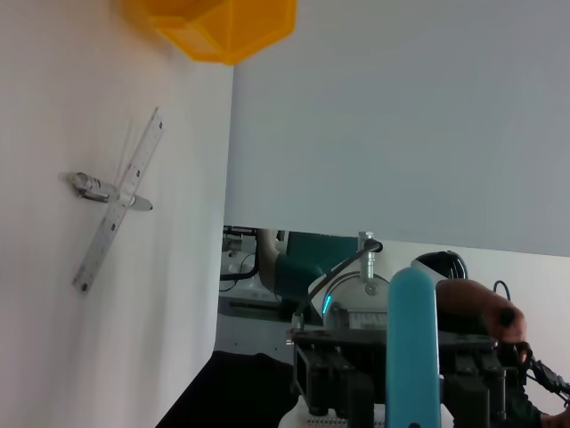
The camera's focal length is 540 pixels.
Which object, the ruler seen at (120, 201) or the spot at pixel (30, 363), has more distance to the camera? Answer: ruler seen at (120, 201)
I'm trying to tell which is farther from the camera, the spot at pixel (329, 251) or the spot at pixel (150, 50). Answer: spot at pixel (329, 251)
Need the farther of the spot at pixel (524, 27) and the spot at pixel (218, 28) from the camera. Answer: spot at pixel (524, 27)
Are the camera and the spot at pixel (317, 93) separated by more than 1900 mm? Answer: No
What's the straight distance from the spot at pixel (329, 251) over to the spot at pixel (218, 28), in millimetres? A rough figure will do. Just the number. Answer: 1317
